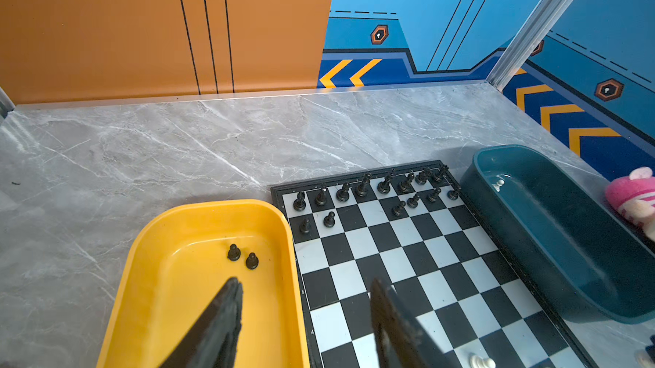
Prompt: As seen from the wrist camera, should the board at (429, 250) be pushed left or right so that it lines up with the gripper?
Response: Left

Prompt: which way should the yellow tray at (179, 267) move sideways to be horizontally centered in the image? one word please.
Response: Right

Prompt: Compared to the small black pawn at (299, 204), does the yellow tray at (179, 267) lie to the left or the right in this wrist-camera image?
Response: Left

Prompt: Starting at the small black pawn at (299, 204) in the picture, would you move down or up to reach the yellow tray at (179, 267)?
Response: Down

